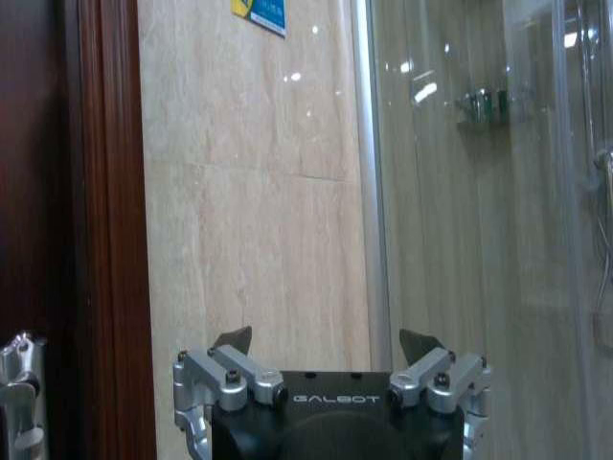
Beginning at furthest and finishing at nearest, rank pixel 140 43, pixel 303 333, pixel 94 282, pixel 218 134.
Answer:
1. pixel 303 333
2. pixel 218 134
3. pixel 140 43
4. pixel 94 282

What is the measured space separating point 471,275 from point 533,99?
0.259m

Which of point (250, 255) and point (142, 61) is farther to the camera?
point (250, 255)

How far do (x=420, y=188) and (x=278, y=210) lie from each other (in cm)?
32.8

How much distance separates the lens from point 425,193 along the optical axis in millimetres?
683

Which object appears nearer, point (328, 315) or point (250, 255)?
point (250, 255)

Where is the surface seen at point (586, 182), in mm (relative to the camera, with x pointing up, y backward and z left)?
(61, -487, -443)

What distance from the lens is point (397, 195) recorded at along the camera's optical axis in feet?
2.366

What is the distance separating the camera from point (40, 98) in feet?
1.396

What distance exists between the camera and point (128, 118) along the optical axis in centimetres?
40.6

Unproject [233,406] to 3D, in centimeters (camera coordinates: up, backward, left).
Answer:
(-5.3, -12.8, 3.1)

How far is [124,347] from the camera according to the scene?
387 mm

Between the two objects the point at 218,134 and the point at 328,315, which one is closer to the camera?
the point at 218,134

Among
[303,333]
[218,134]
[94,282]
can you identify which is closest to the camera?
[94,282]

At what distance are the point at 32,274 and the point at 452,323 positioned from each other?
0.711m

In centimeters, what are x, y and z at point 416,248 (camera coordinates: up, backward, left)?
(-2.5, -69.3, -24.2)

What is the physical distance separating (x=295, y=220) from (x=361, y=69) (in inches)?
14.05

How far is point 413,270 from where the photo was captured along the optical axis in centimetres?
69.7

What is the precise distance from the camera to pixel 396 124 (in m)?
0.728

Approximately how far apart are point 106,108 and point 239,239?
0.750 feet

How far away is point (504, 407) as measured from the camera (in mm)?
571

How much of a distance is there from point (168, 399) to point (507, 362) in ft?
1.901

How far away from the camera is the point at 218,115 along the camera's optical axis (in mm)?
513
